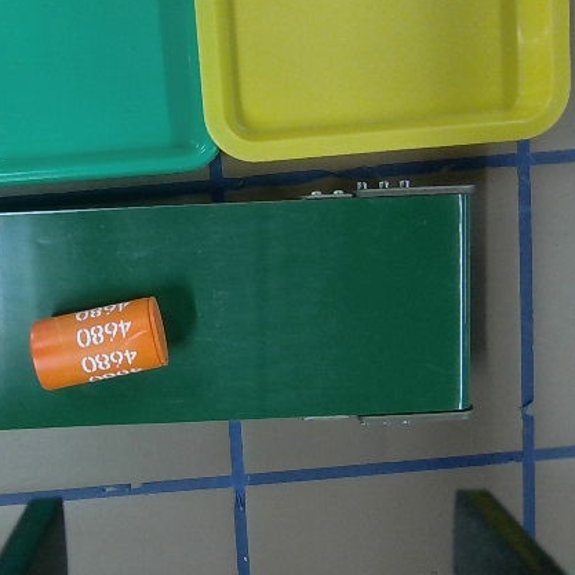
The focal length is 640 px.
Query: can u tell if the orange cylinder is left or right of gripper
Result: left
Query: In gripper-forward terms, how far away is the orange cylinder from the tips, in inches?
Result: about 9.9 in
